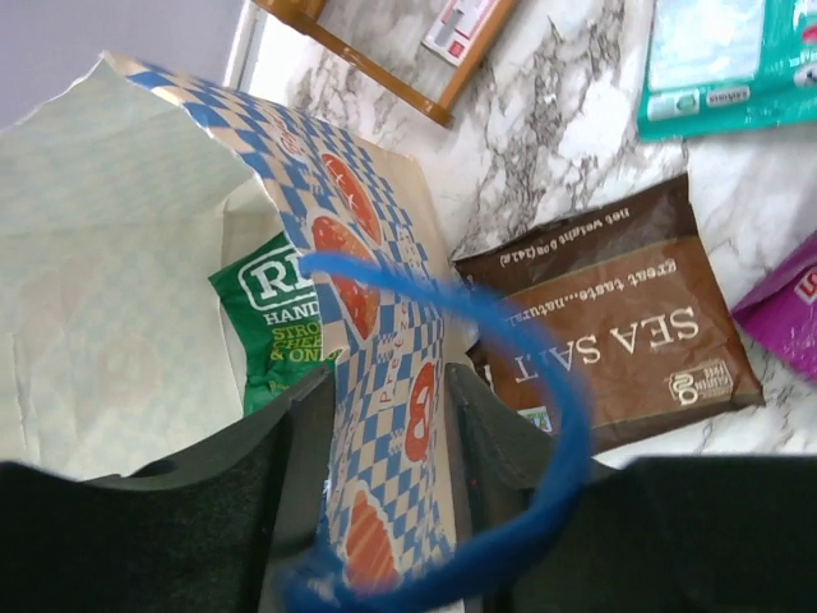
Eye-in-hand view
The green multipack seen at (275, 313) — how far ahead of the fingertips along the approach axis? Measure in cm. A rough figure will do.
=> 19 centimetres.
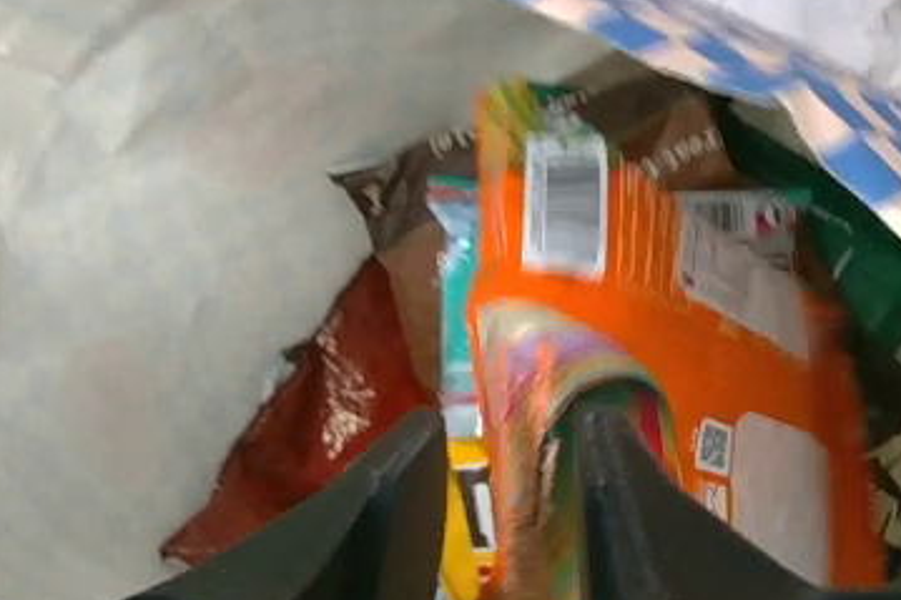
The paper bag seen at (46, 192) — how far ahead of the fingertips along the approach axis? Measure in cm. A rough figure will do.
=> 14 centimetres.
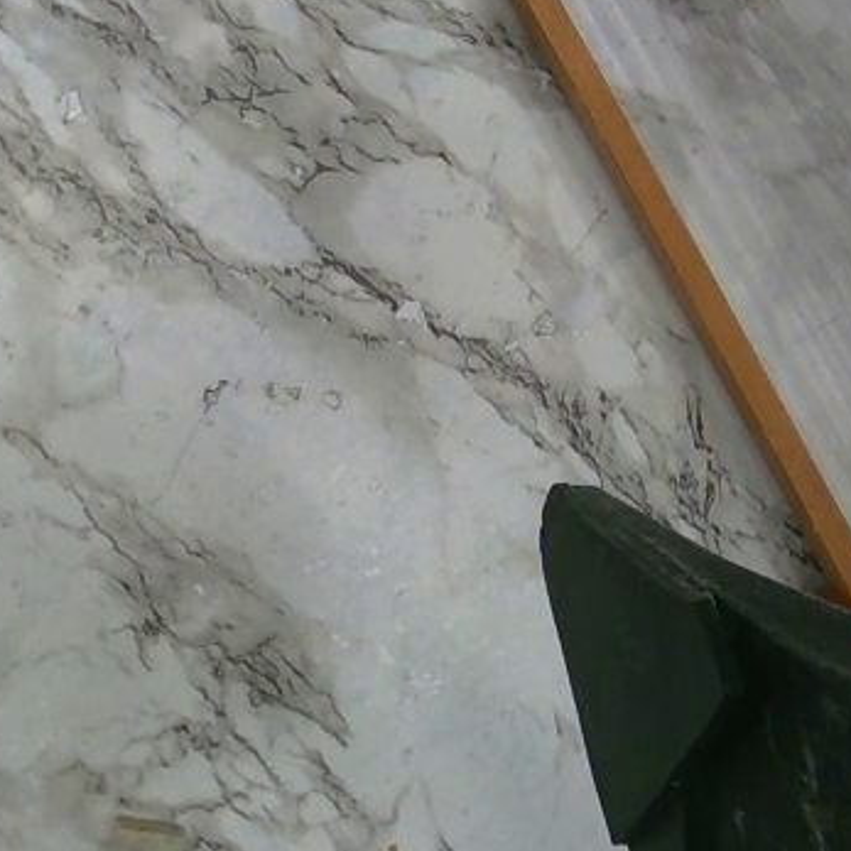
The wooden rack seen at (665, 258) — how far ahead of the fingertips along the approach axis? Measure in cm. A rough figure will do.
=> 13 centimetres.
